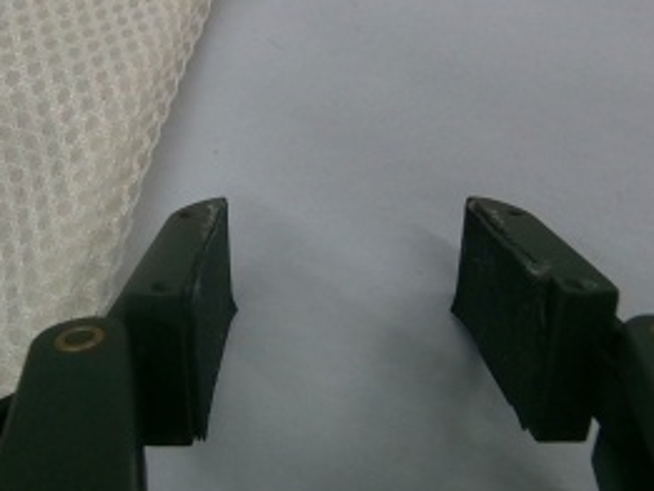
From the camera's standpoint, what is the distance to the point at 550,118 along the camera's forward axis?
5.13 inches

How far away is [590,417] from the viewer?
7.4 centimetres

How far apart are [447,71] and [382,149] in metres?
0.029

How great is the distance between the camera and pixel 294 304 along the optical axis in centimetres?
11.2

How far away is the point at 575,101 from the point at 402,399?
0.084 meters

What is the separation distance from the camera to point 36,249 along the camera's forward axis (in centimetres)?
12.0

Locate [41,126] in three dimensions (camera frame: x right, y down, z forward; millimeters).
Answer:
(-69, -29, 129)

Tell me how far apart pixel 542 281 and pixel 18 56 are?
5.27 inches

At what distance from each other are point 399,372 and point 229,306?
0.119 ft

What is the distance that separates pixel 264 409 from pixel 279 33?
0.094 meters

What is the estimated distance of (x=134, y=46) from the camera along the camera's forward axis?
5.41 inches

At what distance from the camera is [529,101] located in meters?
0.132

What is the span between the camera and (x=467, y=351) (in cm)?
11.0

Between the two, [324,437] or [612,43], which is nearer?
[324,437]

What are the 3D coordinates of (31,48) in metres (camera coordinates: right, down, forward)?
(-0.076, -0.050, 0.135)

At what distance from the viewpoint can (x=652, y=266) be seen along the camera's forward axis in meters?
0.116

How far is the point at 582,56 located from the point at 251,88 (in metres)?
0.084

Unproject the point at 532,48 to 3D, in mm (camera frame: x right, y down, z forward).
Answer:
(53, -50, 139)

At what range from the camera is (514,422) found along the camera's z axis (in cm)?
10.6
